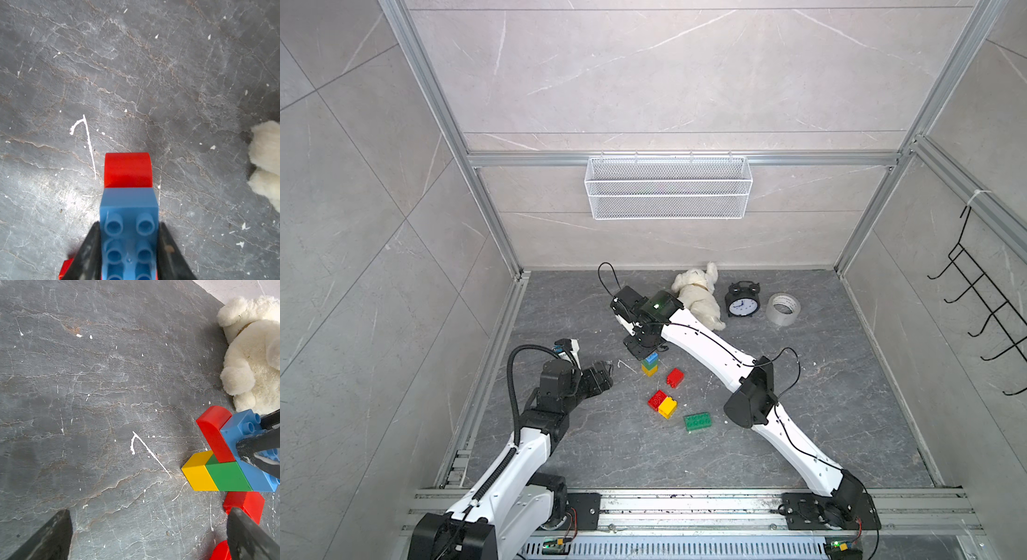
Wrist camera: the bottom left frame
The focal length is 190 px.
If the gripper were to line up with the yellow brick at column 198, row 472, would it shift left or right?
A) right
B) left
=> A
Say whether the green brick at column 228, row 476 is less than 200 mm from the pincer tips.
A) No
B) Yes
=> B
